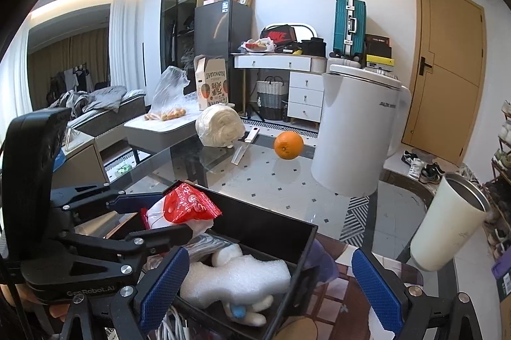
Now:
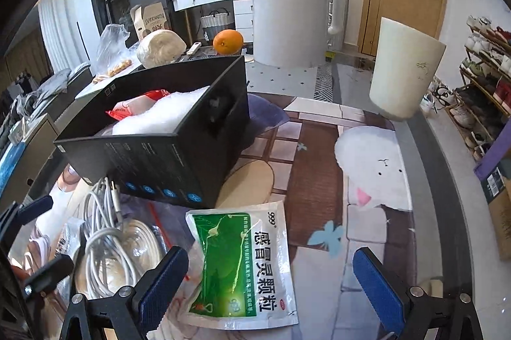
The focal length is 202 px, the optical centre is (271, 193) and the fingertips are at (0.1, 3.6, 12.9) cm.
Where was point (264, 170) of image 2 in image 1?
[311, 328]
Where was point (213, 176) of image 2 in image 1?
[273, 339]
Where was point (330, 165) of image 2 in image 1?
[362, 328]
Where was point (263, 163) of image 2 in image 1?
[310, 321]
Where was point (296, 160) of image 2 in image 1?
[337, 321]
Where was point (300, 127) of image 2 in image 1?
[346, 285]
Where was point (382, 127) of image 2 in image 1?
[413, 282]
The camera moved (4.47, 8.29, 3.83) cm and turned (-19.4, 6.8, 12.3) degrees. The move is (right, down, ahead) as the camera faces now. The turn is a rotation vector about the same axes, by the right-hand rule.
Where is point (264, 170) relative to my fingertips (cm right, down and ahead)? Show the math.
In image 1: (311, 328)
Lens distortion: too large to triangulate
Estimated depth ≈ 16.7 cm
Right of the camera = (x − centre x) × depth ÷ focal length = (264 − 271) × 16.7 ÷ 202 = -0.6 cm
Down from the camera = (y − centre y) × depth ÷ focal length = (170 − 193) × 16.7 ÷ 202 = -1.9 cm
Offset = (right, down, depth) − fingertips = (-0.6, -1.9, 16.7) − (0.1, 3.6, 12.9) = (-0.7, -5.5, 3.8) cm
Would closing now pinch that exact spot? no
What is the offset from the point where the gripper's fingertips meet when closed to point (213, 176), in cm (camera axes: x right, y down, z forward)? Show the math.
In image 1: (273, 339)
Lens distortion: too large to triangulate
Estimated depth ≈ 13.6 cm
Right of the camera = (x − centre x) × depth ÷ focal length = (213 − 271) × 13.6 ÷ 202 = -3.9 cm
Down from the camera = (y − centre y) × depth ÷ focal length = (176 − 193) × 13.6 ÷ 202 = -1.1 cm
Offset = (right, down, depth) − fingertips = (-3.9, -1.1, 13.6) − (0.1, 3.6, 12.9) = (-4.0, -4.7, 0.7) cm
Would closing now pinch that exact spot? no
